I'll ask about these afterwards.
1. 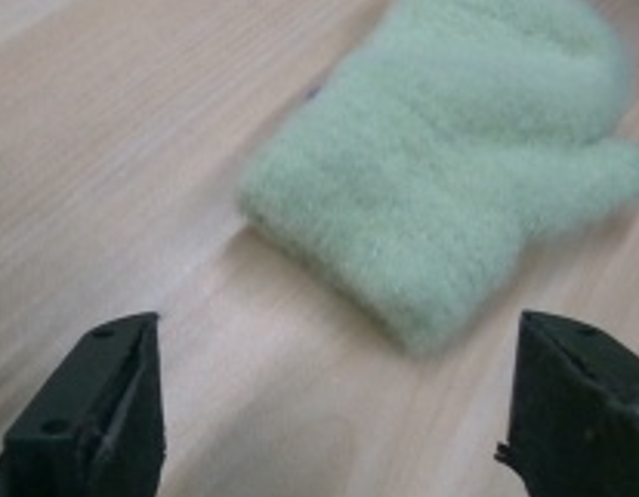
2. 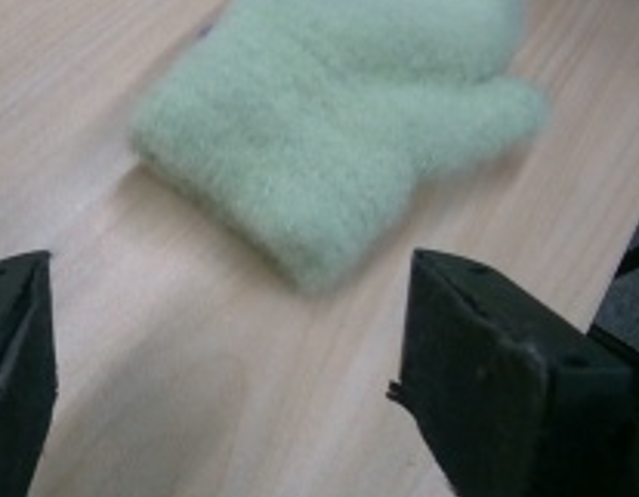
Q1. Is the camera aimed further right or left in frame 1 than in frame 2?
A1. left

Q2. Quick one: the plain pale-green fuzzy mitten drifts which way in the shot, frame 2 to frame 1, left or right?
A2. right

